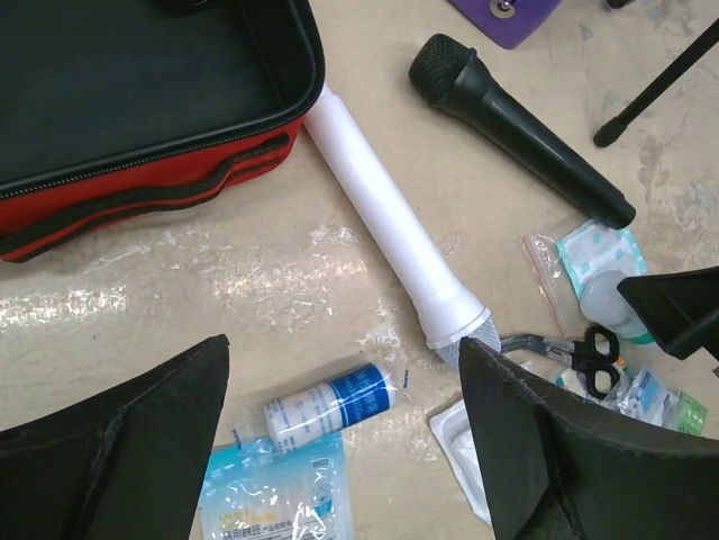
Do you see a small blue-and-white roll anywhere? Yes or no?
yes
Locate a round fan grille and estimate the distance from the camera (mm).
no round fan grille in this image
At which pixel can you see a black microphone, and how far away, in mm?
(518,124), 339 millimeters
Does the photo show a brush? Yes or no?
no
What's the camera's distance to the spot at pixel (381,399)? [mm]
278 millimeters
